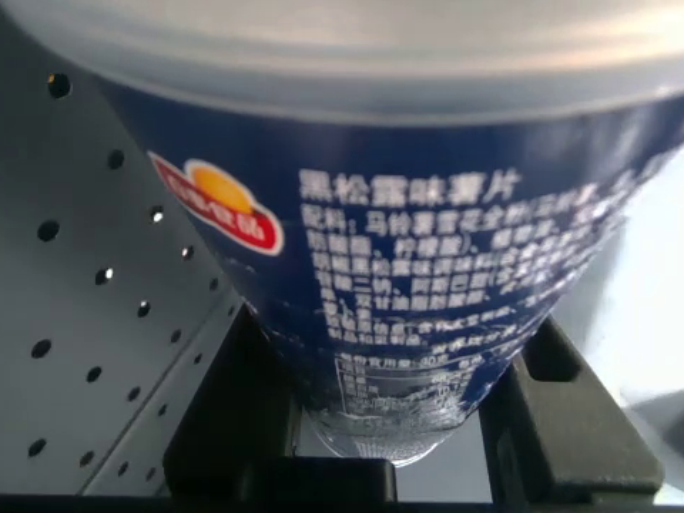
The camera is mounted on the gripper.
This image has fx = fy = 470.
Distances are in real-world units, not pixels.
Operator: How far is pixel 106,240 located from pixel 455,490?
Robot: Approximately 16.6cm.
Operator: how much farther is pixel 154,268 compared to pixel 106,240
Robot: Roughly 2.1cm.
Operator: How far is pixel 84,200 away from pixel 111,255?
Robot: I get 1.9cm.
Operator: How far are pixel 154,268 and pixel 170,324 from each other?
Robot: Straight line: 2.7cm.
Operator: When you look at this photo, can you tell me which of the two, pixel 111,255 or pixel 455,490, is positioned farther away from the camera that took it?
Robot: Pixel 455,490.
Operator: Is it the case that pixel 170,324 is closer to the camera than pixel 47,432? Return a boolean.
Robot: False
